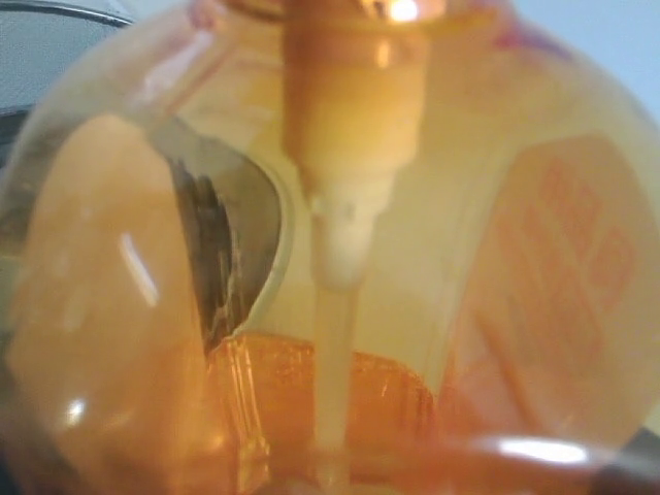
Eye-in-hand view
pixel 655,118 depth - 39.4 centimeters
